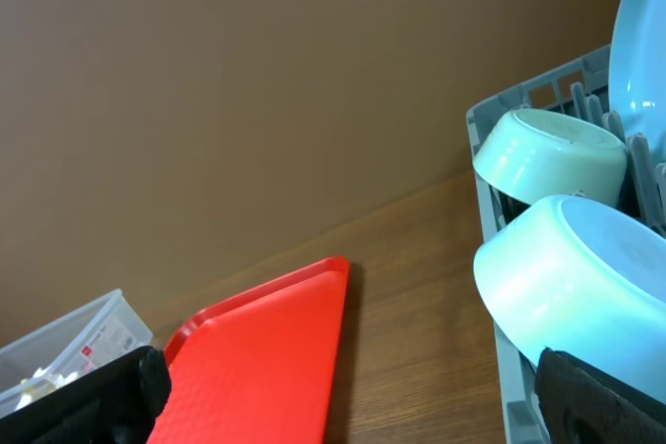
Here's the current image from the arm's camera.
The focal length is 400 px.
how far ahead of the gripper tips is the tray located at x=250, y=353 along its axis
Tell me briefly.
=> Roughly 29.2 cm ahead of the tips.
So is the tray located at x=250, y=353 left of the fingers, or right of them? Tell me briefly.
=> Easy: left.
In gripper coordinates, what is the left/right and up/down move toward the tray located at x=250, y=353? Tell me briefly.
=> Go 12.2 cm left and 26.8 cm down.
